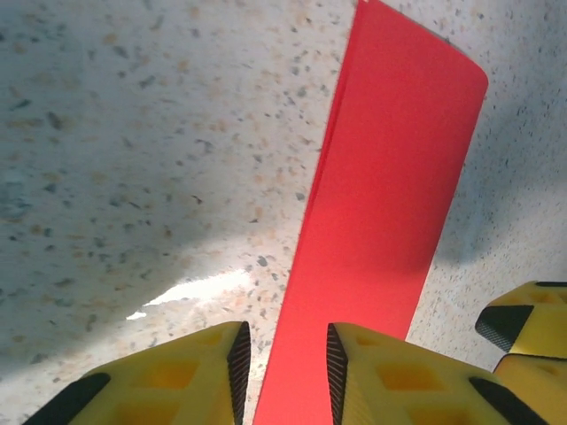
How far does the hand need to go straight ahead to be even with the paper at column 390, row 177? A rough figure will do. 7 centimeters
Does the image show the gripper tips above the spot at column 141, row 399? yes
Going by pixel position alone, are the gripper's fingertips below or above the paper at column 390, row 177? below
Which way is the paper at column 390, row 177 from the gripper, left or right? right
